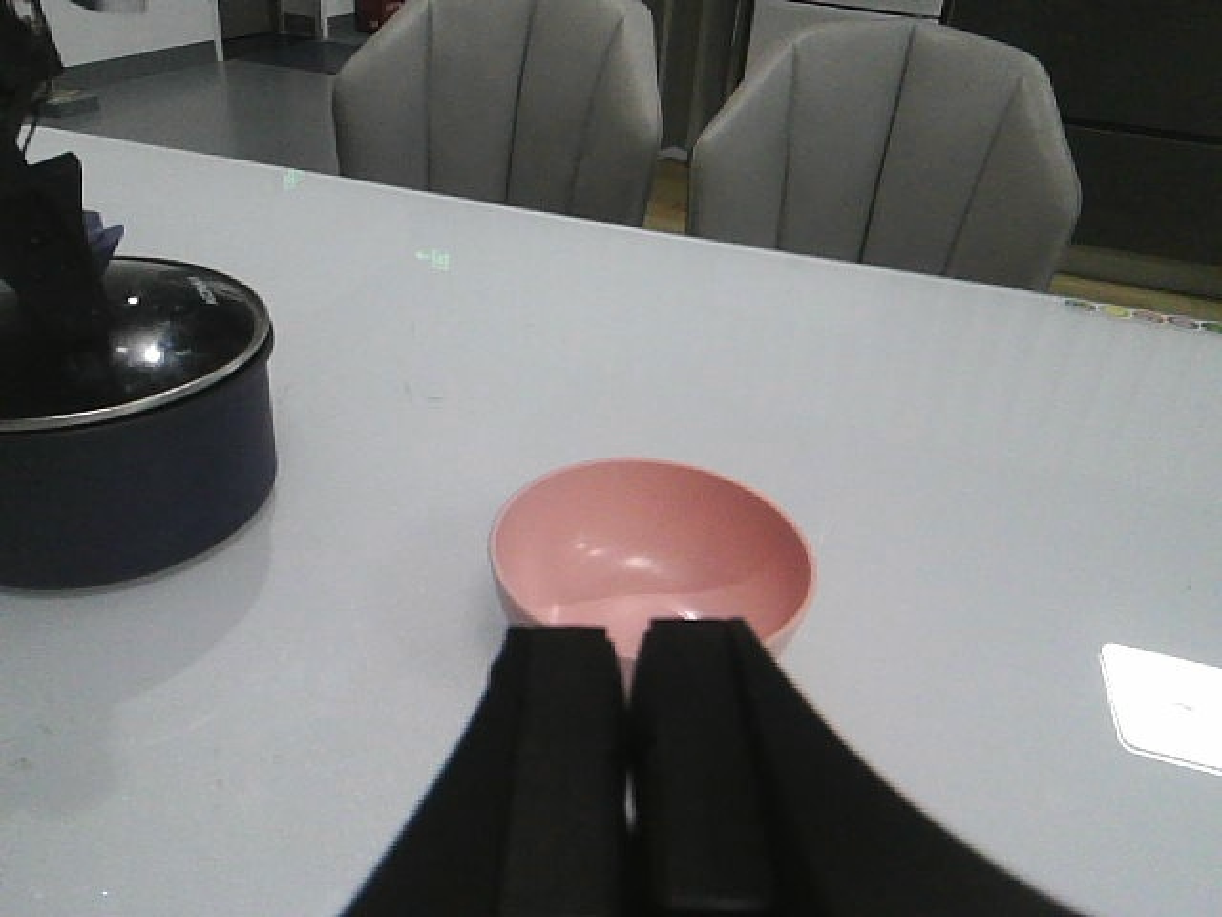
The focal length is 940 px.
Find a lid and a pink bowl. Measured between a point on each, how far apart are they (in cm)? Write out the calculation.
Lid: pixel (188, 325), depth ≈ 45.1 cm
Pink bowl: pixel (617, 543), depth ≈ 44.3 cm
Difference across the image ≈ 22.9 cm
Depth difference = 45.1 - 44.3 = 0.8 cm
Straight-line distance = √(difference across the image² + depth difference²) = √(22.9² + 0.8²) = 22.9 cm
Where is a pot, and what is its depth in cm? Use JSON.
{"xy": [138, 444], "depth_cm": 39.0}
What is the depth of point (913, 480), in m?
0.555
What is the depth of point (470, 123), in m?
1.361
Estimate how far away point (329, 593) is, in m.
0.430
